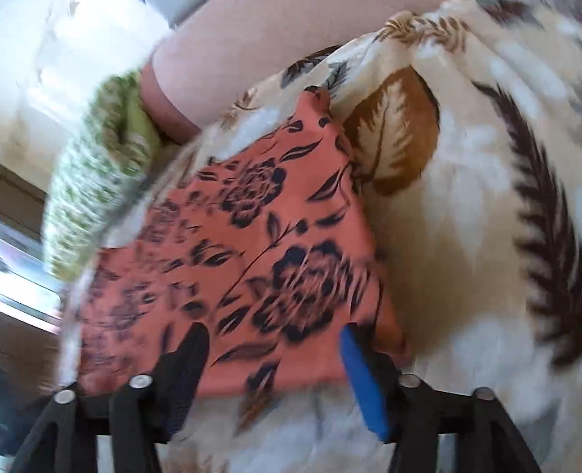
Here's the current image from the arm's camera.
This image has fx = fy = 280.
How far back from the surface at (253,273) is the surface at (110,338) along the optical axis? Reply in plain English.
8.8cm, approximately.

